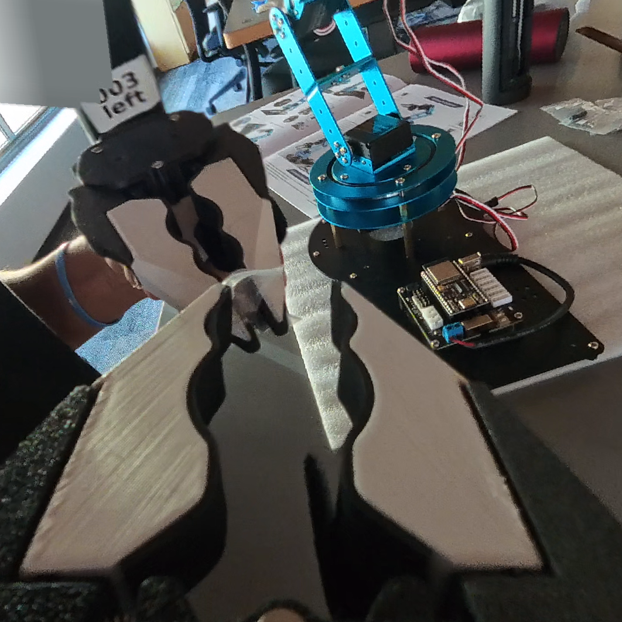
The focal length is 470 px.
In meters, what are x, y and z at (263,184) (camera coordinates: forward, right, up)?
(0.211, -0.021, 0.055)

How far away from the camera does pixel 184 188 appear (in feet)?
0.769

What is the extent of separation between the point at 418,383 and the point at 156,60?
5.451m

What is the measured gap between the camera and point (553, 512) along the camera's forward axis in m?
0.069

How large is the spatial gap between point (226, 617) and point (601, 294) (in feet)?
1.041

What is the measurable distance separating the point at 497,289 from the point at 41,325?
300 mm

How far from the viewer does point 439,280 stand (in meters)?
0.330

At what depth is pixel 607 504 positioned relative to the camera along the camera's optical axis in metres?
0.242

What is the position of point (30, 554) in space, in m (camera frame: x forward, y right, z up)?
(0.060, -0.038, -0.033)

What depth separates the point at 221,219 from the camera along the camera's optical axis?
204mm

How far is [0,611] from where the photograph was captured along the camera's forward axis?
54 mm

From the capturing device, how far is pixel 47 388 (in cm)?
27.8

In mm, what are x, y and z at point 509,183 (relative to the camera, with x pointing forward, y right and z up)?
(470, 188, 120)

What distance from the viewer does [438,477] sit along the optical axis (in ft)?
0.243

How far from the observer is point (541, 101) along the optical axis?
23.22 inches
